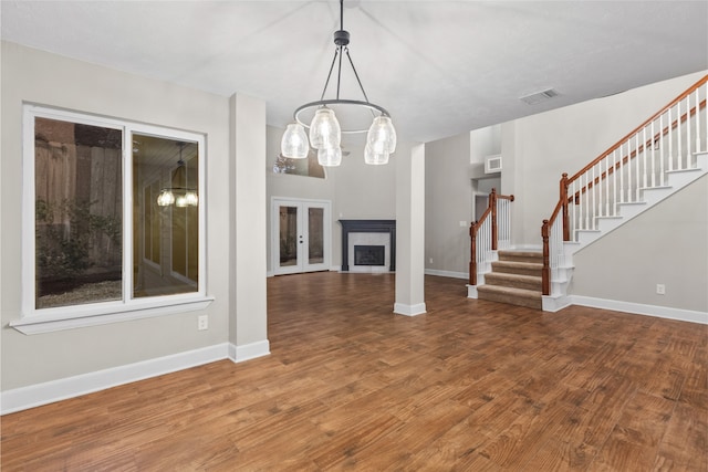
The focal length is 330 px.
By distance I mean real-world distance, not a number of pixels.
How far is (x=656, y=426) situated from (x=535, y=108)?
2.79 metres

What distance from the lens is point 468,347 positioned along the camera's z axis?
11.0 feet

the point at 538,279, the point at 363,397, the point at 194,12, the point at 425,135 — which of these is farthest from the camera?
the point at 538,279

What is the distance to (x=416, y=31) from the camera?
202 cm

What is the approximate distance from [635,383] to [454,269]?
556cm

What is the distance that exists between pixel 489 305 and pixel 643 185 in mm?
2854

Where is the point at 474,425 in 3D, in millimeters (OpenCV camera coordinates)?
(746, 1175, 2020)

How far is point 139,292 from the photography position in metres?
2.70

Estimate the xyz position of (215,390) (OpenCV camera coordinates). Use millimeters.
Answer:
(-1049, 1171, 2457)

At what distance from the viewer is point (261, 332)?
3.15m

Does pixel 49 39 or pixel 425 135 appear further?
pixel 425 135

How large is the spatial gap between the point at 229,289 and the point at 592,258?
207 inches

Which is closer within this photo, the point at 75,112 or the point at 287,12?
the point at 287,12

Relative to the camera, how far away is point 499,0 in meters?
1.74

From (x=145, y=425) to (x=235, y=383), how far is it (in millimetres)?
661

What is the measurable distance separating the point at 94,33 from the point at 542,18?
2736mm

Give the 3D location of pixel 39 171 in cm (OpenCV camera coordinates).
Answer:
(-222, -45, 229)

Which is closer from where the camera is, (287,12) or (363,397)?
(287,12)

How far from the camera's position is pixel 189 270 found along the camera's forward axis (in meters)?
2.98

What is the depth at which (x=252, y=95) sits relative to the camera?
9.87 feet

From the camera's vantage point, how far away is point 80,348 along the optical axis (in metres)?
2.40

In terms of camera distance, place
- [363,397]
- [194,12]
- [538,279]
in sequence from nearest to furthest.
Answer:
[194,12] < [363,397] < [538,279]

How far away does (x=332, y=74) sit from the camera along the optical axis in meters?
2.61
